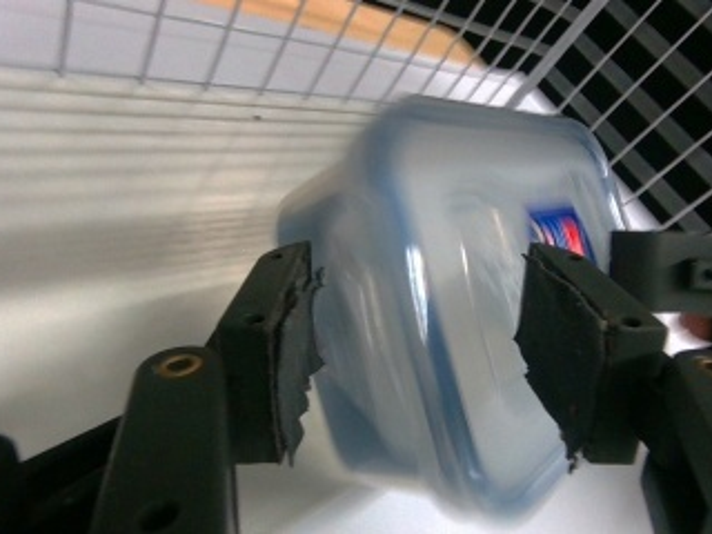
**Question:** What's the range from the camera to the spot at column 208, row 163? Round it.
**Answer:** It's roughly 17 cm from the lens.

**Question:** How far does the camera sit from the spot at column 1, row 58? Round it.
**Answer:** Roughly 16 cm.

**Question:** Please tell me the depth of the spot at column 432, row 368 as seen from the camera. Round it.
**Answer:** Looks like 9 cm.

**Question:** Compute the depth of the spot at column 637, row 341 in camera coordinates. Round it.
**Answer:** It's about 7 cm away.

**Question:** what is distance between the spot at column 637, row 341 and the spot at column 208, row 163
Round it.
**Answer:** 15 cm or so.

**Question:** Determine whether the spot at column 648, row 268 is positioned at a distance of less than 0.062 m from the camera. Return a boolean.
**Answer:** false

